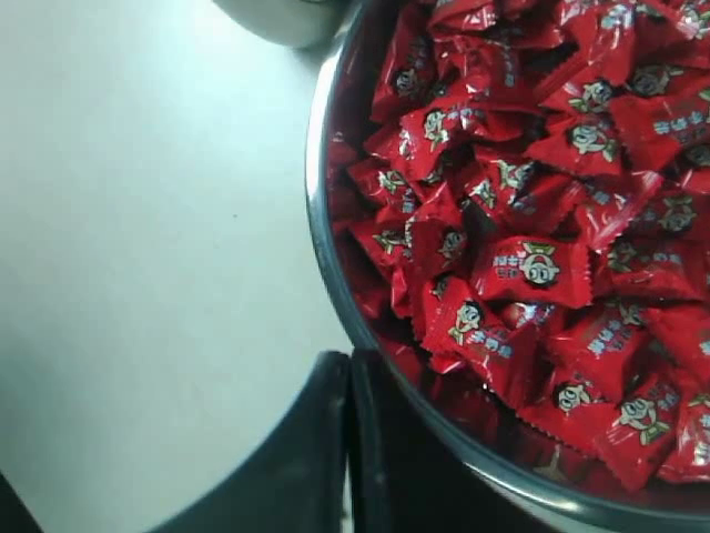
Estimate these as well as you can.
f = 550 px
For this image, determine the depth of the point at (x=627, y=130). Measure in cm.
About 17.4 centimeters from the camera.
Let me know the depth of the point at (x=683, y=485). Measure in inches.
6.7 inches.
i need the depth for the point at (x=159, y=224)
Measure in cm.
It's 28.6 centimeters away.
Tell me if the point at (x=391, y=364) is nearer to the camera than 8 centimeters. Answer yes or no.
No.
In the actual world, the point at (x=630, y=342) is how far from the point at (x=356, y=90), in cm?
The distance is about 13.5 centimeters.
